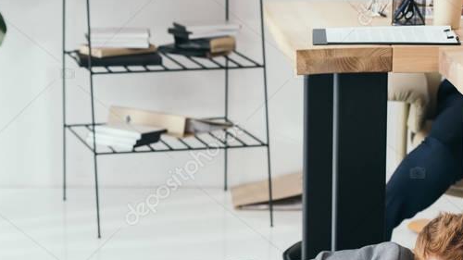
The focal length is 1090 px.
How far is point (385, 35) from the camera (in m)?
2.066
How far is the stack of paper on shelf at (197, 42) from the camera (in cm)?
340.0
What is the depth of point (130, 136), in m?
3.324
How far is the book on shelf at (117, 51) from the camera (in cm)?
332.4
